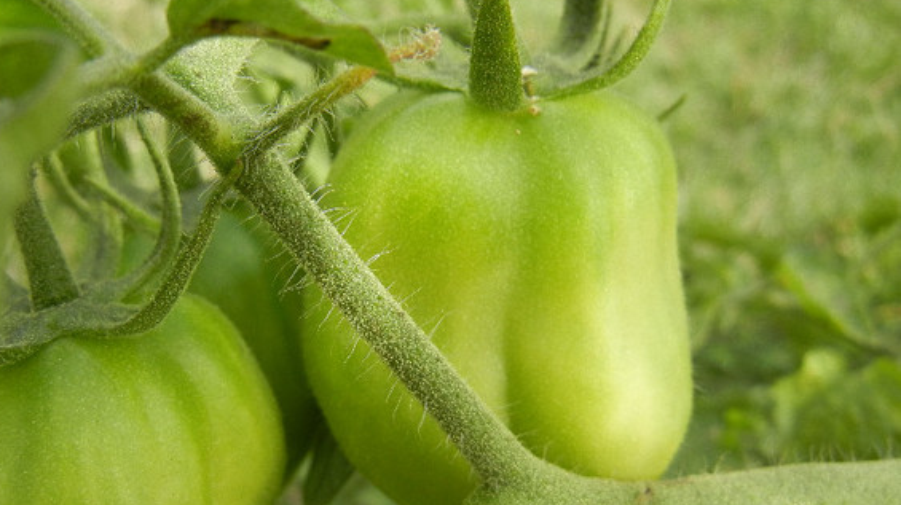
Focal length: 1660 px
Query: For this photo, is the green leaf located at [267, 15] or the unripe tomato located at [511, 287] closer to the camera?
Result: Closer: the green leaf
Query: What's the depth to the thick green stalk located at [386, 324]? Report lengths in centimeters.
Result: About 21.3 centimeters.
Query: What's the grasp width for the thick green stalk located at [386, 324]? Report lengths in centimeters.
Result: 0.6 centimeters or so.
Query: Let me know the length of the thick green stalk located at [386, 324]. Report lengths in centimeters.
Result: Probably 5.5 centimeters.
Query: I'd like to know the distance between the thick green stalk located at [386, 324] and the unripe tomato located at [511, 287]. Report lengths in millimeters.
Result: I'd say 35 millimeters.
